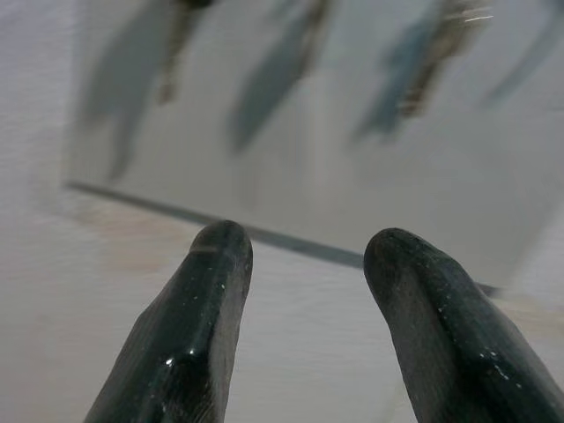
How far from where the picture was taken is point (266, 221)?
22.6cm

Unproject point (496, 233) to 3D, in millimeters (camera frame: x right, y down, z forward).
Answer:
(138, 16, 234)

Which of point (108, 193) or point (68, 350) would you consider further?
point (68, 350)

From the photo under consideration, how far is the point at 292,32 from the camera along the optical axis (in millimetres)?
179

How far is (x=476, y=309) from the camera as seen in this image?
0.06 metres

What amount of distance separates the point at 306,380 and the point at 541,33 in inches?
10.89

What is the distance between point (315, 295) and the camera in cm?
25.3

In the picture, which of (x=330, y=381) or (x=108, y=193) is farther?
(x=330, y=381)

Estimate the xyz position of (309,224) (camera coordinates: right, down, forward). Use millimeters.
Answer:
(15, 9, 227)

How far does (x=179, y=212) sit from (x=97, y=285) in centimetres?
8.5

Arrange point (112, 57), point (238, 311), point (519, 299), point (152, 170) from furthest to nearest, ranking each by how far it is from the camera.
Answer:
point (519, 299) → point (152, 170) → point (112, 57) → point (238, 311)

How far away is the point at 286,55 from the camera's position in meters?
0.18

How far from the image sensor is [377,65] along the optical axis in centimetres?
18.6

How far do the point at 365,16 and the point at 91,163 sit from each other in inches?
6.71

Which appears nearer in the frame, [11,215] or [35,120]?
[35,120]

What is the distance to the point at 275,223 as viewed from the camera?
0.741 feet

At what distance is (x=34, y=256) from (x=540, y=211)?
1.083 ft

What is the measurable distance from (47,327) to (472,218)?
12.02 inches

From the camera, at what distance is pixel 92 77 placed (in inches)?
7.44

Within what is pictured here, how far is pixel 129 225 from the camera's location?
22.7 cm

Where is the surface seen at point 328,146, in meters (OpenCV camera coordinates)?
(0.025, -0.036, 0.205)

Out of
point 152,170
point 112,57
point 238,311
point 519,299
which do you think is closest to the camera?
point 238,311

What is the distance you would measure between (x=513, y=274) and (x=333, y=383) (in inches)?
6.33
